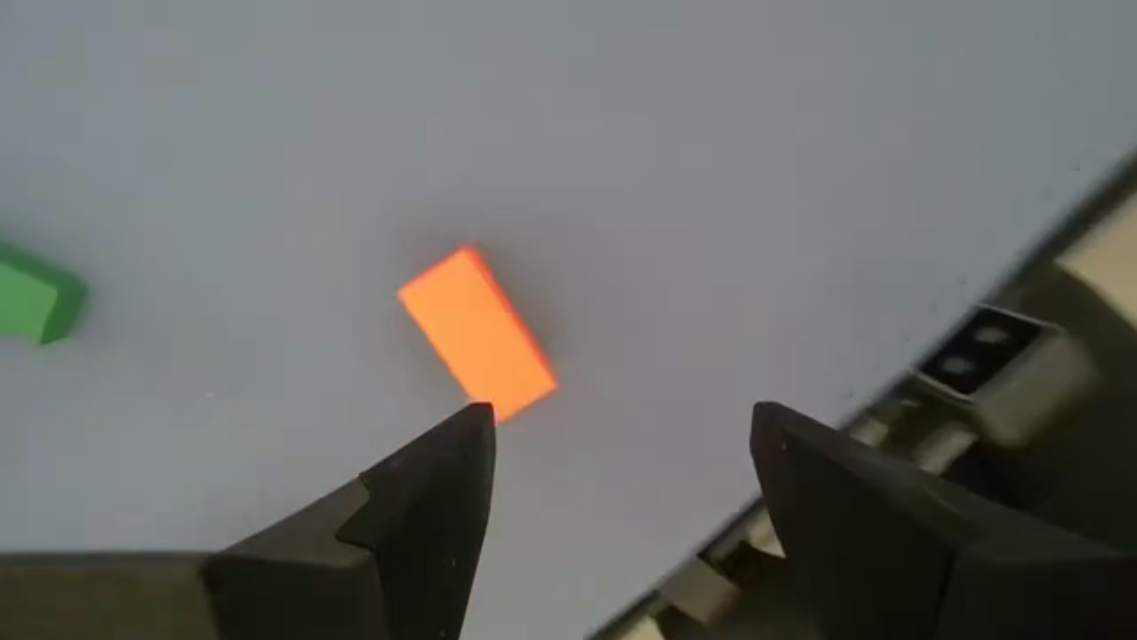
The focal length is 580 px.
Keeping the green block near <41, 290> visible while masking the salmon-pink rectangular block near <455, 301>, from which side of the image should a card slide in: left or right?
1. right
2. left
1
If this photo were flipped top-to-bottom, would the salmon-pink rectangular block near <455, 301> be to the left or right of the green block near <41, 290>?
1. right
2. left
1
